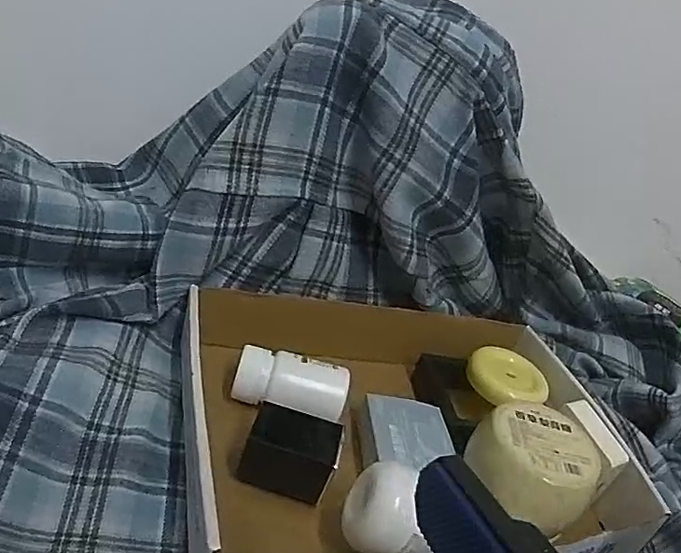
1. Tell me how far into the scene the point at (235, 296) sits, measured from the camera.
around 323 mm
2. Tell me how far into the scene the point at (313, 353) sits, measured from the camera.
around 355 mm
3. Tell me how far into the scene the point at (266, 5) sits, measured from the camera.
around 408 mm
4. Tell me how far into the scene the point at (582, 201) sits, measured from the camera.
around 578 mm
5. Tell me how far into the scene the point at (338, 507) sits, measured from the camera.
around 252 mm
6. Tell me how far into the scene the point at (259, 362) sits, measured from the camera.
around 287 mm
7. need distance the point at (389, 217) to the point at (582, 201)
around 344 mm
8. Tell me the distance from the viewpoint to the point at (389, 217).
around 333 mm
